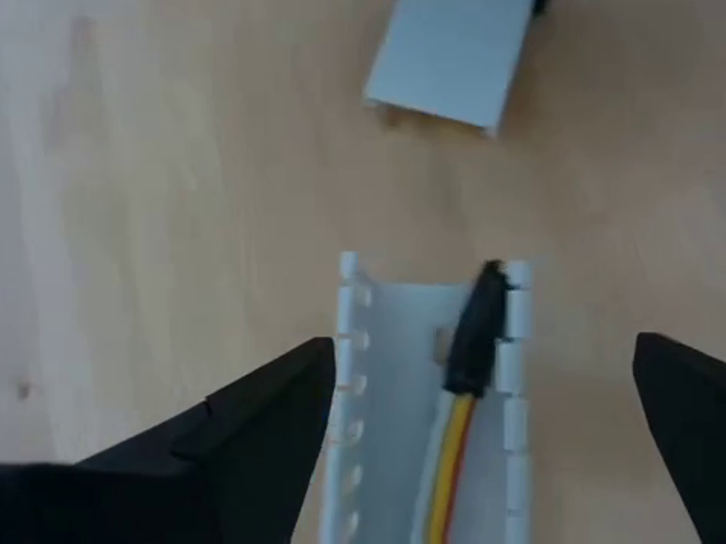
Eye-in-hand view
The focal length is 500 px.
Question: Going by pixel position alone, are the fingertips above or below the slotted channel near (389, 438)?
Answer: Above.

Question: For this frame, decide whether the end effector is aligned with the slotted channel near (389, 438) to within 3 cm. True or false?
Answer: False.

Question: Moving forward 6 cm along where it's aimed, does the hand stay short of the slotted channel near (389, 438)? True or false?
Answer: False.

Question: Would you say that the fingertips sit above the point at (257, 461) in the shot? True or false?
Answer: True.

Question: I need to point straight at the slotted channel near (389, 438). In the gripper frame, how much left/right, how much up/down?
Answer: Left: 2.7 cm, down: 5.7 cm.

